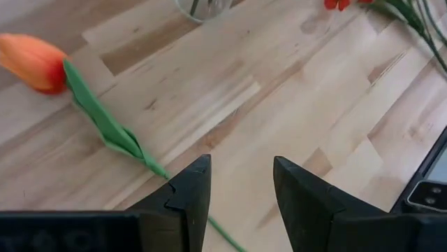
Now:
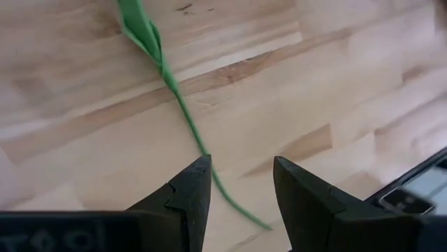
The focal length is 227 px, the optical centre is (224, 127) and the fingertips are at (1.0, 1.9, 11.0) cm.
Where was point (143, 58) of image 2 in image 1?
[127, 159]
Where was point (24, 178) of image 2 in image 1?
out of view
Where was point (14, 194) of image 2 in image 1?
out of view
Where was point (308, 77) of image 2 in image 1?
[280, 115]
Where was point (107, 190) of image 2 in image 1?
out of view
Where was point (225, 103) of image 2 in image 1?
[213, 168]
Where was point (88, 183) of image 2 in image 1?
out of view
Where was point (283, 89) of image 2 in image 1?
[262, 133]
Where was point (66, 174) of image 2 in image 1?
out of view
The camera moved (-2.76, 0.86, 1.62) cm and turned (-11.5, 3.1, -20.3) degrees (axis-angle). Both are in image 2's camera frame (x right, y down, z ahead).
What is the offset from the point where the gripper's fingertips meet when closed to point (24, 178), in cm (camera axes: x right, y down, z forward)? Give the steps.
In image 1: out of view, so can't triangulate
Depth ≈ 15.4 cm
Right of the camera ≈ -13.8 cm
Down from the camera ≈ 3.5 cm
From the fingertips = (right, down, depth) − fingertips = (-13.8, 3.5, 15.4) − (1.0, 1.9, 11.0) = (-14.8, 1.6, 4.4) cm
Is that point where the fingertips would close? no
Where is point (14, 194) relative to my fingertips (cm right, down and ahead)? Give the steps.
In image 1: out of view, so can't triangulate
Depth ≈ 15.4 cm
Right of the camera ≈ -14.5 cm
Down from the camera ≈ 4.6 cm
From the fingertips = (right, down, depth) − fingertips = (-14.5, 4.6, 15.4) − (1.0, 1.9, 11.0) = (-15.5, 2.7, 4.4) cm
Is that point where the fingertips would close? no
